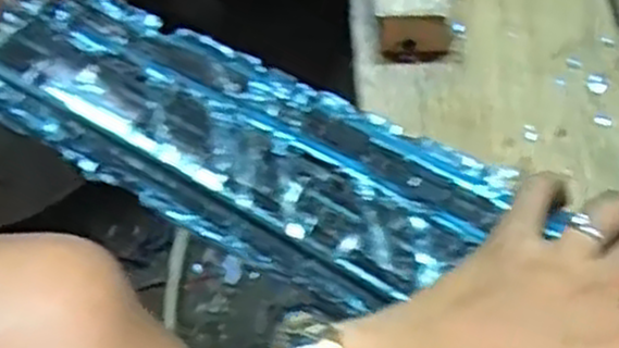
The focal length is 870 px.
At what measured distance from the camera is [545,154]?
16.82 inches

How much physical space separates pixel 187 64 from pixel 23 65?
7.8cm

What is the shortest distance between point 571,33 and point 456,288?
185mm

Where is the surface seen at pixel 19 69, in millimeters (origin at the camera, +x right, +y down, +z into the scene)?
(-140, -52, 452)

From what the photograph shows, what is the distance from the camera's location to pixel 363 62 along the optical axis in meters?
0.457

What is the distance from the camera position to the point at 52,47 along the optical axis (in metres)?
0.461

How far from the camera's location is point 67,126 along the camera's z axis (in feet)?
1.437

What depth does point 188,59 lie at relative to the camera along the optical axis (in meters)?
0.456

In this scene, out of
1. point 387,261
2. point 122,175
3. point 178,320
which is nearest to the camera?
point 387,261

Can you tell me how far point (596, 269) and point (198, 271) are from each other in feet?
1.616

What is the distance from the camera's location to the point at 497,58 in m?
0.454

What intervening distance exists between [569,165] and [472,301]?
12.4cm

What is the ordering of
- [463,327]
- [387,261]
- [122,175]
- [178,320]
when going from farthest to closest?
1. [178,320]
2. [122,175]
3. [387,261]
4. [463,327]

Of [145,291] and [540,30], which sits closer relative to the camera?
[540,30]

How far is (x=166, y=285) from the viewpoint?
2.485 feet

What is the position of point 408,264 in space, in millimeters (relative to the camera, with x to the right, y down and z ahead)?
(44, 40, 385)

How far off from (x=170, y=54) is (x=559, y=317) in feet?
0.794

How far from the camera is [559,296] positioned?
331mm

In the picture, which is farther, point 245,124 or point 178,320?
point 178,320

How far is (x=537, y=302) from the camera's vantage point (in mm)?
329

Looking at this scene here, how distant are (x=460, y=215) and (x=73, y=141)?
0.188m

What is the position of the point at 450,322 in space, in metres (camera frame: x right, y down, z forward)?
(0.054, 0.056, 0.328)

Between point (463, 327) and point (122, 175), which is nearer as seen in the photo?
point (463, 327)
